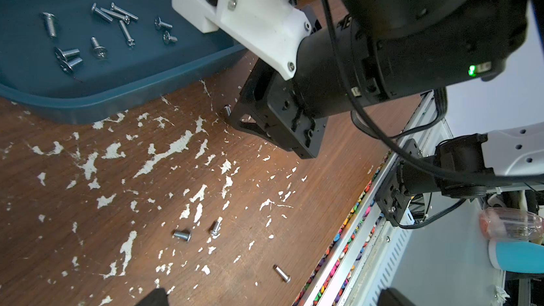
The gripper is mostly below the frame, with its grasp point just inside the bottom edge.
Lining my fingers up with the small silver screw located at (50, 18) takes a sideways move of 18 cm to the left.
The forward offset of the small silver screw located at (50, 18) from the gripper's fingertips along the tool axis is 15 cm.
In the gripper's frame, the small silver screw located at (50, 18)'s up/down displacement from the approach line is 11 cm up.
